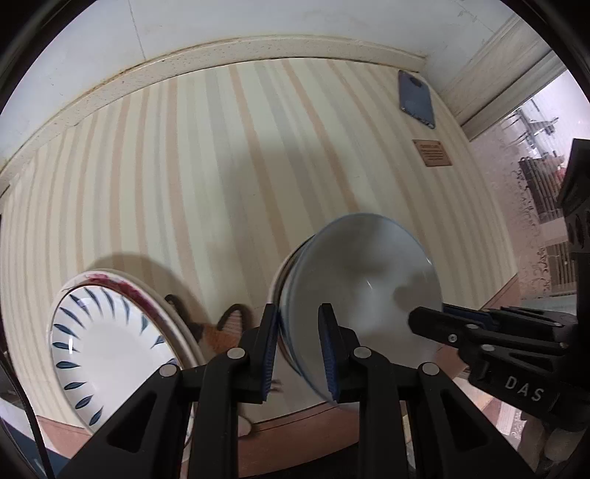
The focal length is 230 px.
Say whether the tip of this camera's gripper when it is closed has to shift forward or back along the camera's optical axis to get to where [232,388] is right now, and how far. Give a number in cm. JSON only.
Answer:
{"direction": "back", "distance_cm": 6.9}

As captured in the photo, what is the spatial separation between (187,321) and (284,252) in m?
0.12

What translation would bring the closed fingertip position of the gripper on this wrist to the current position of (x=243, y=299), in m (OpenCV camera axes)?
(-0.050, 0.012, 0.078)

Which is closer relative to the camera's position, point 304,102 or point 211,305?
point 211,305

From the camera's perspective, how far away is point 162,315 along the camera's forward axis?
0.552 ft

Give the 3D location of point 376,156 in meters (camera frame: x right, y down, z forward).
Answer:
(0.109, -0.128, 0.275)

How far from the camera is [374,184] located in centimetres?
26.4

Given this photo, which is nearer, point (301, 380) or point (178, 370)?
point (178, 370)

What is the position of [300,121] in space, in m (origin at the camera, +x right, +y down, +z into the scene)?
(0.006, -0.173, 0.265)

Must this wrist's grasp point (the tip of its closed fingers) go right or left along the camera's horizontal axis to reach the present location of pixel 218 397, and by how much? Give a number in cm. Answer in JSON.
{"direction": "left", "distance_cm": 2.3}

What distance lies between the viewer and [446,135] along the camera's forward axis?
32.7cm

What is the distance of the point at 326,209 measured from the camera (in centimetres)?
24.4

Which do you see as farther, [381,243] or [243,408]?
[243,408]

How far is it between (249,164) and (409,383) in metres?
0.25

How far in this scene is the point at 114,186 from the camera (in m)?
0.20

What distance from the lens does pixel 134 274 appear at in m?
0.19

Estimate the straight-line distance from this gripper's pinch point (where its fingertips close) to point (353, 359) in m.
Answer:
0.06

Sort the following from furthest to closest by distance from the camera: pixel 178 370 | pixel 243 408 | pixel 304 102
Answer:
1. pixel 304 102
2. pixel 243 408
3. pixel 178 370

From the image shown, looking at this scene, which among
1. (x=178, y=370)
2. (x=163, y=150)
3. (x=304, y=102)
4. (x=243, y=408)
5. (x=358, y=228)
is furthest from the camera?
(x=304, y=102)

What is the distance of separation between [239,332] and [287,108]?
11.19 inches

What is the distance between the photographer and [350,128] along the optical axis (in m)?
0.28

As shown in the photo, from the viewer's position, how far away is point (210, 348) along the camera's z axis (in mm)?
190

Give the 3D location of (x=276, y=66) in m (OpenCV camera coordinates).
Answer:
(-0.034, -0.308, 0.283)

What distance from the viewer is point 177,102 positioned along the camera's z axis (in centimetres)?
24.0

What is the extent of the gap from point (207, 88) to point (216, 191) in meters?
0.19

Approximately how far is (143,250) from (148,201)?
5.6cm

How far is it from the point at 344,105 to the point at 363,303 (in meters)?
0.29
